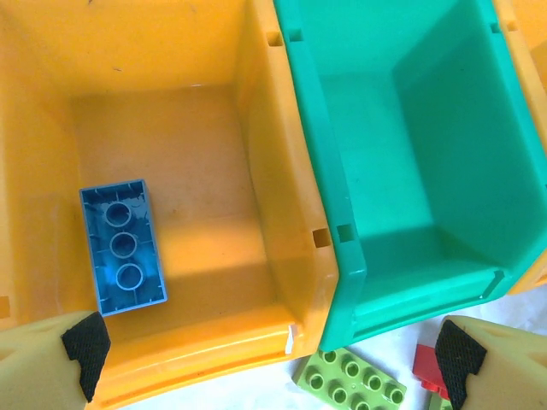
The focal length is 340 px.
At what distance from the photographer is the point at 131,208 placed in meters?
0.172

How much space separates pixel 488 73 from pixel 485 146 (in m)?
0.038

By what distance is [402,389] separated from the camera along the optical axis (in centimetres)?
19.8

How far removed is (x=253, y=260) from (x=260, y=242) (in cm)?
1.1

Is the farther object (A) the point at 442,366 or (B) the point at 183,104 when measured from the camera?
(B) the point at 183,104

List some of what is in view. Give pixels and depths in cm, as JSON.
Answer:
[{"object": "blue lego", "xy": [122, 248], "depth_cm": 16.9}, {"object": "light green lego", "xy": [351, 381], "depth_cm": 19.5}, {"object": "green container", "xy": [316, 128], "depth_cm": 14.0}]

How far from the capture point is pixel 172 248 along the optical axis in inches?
7.59

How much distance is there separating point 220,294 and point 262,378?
5.5 cm

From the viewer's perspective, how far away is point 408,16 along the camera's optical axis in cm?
18.9

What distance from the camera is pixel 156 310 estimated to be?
0.607 ft

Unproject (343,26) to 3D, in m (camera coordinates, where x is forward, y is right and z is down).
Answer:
(0.188, 0.042, -0.102)

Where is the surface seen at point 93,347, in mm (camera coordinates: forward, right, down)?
(88, -46, 37)

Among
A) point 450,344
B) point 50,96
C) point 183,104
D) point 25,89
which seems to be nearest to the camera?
point 450,344

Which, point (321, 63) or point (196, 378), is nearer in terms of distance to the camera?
point (196, 378)

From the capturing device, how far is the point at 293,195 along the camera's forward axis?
0.138 m

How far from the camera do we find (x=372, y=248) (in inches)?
8.60

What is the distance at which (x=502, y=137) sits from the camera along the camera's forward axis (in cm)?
17.2

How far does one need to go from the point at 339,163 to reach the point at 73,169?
5.60 inches
